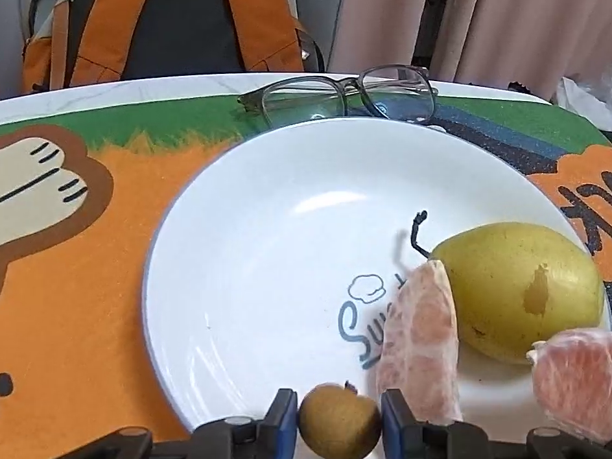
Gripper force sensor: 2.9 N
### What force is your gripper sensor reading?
2.9 N

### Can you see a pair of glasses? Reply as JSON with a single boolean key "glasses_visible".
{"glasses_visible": true}

### How wide does the hand have to open to take the small round brown fruit near [340, 422]? Tell me briefly.
Approximately 2.7 cm.

### Does the peeled pink pomelo segment near [421, 338] or the small round brown fruit near [340, 422] sit farther from the camera? Answer in a sentence.
My answer is the peeled pink pomelo segment.

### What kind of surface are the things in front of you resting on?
A table with a colorful cartoon-style covering

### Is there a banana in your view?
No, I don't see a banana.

